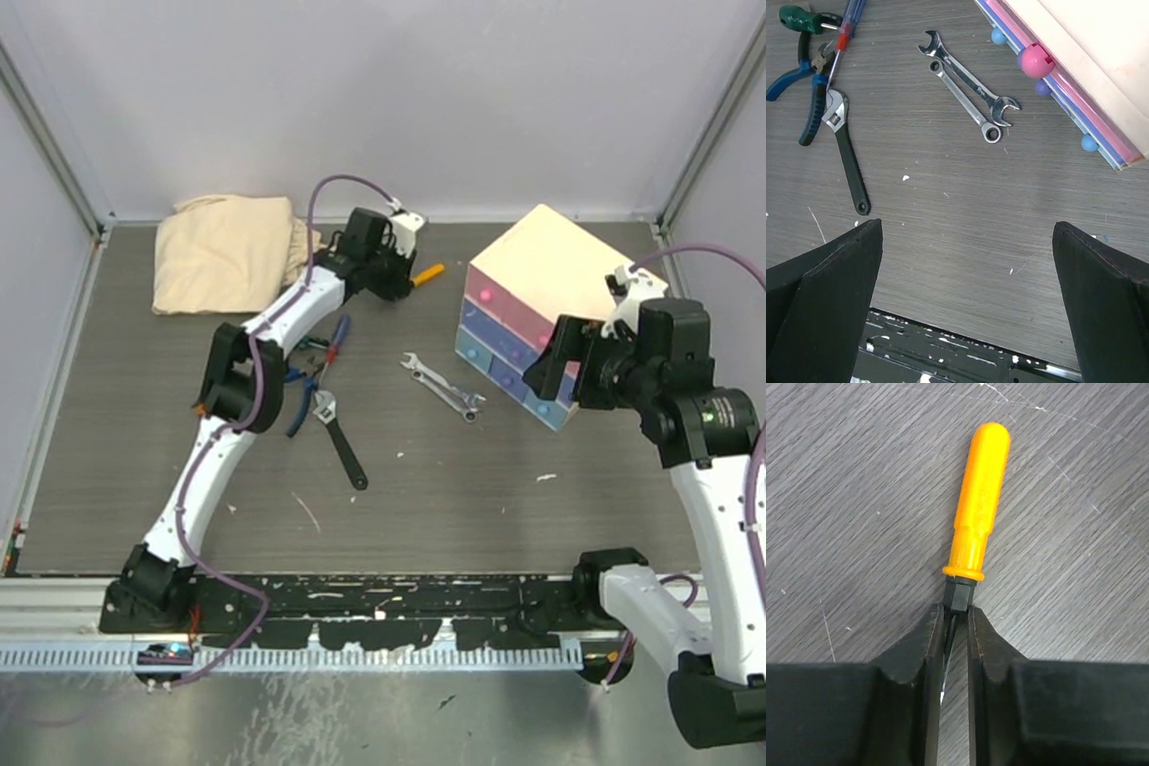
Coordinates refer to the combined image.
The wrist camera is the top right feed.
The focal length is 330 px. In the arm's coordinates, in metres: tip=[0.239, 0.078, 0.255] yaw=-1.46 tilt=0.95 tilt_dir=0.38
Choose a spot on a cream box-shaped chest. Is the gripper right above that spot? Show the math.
Cream box-shaped chest: at (1125, 42)
Going straight down, the gripper lands at: (1045, 207)
Gap right in the picture: about 0.068 m
Gap up in the picture: about 0.075 m
Picture right, in the arm's axes = (cos(yaw), sin(yaw)) = (cos(-1.46), sin(-1.46)) = (0.111, -0.994)
Picture up, in the arm's axes = (-sin(yaw), cos(yaw)) = (0.994, 0.111)
Move = gap right * picture right + gap up * picture up = 0.068 * (0.111, -0.994) + 0.075 * (0.994, 0.111) = (0.082, -0.059) m
Goal = tip + move = (0.239, 0.078) + (0.082, -0.059) = (0.321, 0.019) m
Distance to move = sqrt(0.082^2 + (-0.059)^2) = 0.101 m
Lined up (within 0.02 m)? 0.101 >= 0.02, so no
